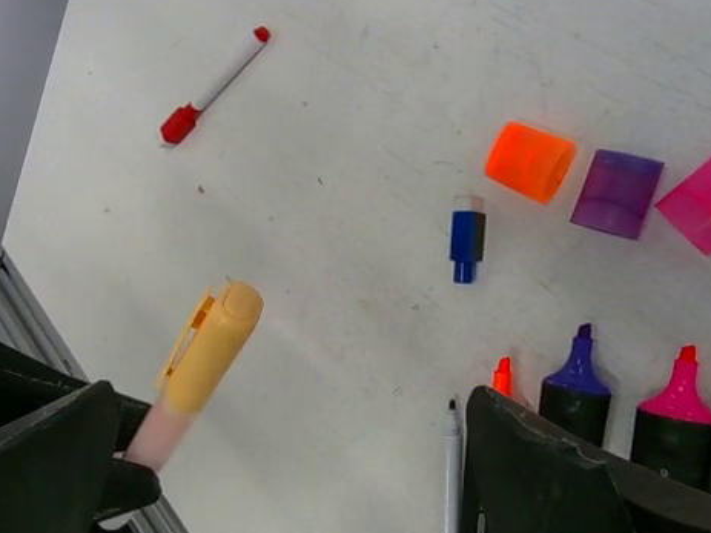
Question: Camera-to-orange cap at 529,160 range? Tell me briefly.
Answer: Depth: 10.0 inches.

Question: Check whether the width of the purple cap at 621,180 is under 0.58 inches. True or false?
Answer: false

Question: Before I do anything, I need to know how wide the orange cap at 529,160 is. Tell me briefly.
Answer: Somewhere near 1.3 inches.

Question: Tell me the distance from the viewpoint to the purple cap at 621,180. Tell me briefly.
Answer: Depth: 9.0 inches.

